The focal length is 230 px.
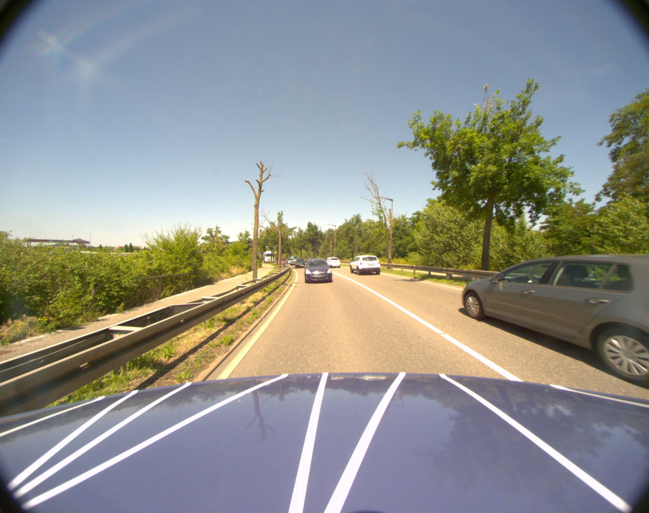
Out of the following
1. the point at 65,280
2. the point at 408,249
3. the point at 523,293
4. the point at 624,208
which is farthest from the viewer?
the point at 408,249

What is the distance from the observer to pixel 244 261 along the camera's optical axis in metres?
23.8

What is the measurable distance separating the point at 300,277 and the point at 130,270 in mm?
13305

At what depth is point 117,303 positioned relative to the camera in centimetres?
560

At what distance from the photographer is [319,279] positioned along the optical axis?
43.0 ft

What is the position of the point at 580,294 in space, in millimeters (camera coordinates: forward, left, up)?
(3500, -3906, -548)

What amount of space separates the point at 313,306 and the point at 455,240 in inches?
681

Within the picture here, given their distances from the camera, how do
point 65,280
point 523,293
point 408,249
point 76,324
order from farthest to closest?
point 408,249 → point 65,280 → point 76,324 → point 523,293

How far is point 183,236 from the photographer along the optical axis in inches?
406

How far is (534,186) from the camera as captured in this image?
27.0ft

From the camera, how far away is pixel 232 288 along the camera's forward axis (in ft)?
36.9

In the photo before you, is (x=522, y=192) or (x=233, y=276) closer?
(x=522, y=192)

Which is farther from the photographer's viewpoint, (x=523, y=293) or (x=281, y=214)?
(x=281, y=214)

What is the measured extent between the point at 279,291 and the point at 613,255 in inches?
628

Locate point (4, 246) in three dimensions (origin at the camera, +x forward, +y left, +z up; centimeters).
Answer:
(491, 693, 28)

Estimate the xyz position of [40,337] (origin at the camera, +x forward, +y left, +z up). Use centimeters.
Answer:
(392, 491, -134)

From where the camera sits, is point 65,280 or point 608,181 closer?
point 65,280

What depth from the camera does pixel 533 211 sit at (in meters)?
8.94

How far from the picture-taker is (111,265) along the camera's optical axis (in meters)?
5.93

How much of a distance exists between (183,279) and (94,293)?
479 cm

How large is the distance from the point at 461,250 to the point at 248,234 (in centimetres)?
3439

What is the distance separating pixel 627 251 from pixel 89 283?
850 inches

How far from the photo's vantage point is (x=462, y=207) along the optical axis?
11953 mm
